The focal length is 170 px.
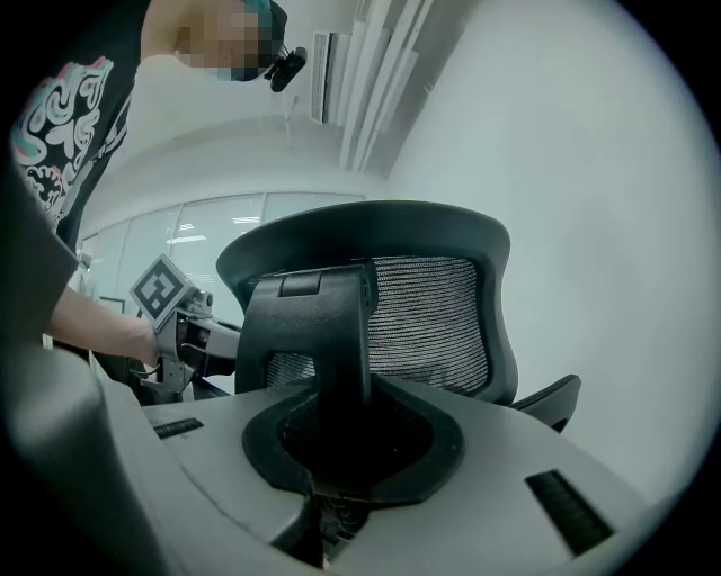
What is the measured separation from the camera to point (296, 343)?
87 millimetres

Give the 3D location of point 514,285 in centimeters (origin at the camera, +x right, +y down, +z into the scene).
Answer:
(59.6, -0.5, 53.1)

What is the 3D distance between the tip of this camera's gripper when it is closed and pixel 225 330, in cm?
16.9

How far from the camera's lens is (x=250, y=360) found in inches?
3.49

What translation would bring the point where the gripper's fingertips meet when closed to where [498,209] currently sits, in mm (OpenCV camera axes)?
(595, -383, 469)

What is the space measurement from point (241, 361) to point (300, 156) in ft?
7.63

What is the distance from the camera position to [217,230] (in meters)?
1.39

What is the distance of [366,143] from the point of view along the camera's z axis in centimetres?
142.4

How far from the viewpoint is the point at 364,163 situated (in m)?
1.69

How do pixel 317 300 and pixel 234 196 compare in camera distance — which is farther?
pixel 234 196

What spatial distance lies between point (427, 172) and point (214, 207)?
2.10 metres

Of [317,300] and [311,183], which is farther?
[311,183]

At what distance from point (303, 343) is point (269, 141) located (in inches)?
104.79

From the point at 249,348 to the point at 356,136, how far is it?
6.715 feet

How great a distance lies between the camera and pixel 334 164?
1.74 meters

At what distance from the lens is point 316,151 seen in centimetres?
171.3

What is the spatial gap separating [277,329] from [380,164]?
7.808 ft

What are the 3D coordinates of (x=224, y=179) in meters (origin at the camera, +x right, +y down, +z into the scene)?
(-1.568, -1.236, 1.449)

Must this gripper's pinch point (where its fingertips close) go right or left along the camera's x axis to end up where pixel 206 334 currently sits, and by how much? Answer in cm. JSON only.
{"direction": "left", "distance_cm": 17.5}

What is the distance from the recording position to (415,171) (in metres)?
1.22

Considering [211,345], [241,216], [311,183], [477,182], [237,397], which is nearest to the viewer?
[237,397]

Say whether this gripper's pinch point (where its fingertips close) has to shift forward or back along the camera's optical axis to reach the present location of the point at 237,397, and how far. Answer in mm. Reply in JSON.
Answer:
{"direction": "back", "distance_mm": 46}

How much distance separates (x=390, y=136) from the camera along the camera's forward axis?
154.1 centimetres

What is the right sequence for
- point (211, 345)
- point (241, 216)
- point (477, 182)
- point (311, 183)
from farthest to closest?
1. point (311, 183)
2. point (241, 216)
3. point (477, 182)
4. point (211, 345)

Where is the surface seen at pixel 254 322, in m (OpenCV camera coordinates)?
(-0.067, 0.022, 0.095)

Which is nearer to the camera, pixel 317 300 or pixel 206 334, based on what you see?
pixel 317 300

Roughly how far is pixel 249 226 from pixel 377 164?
1.66 m
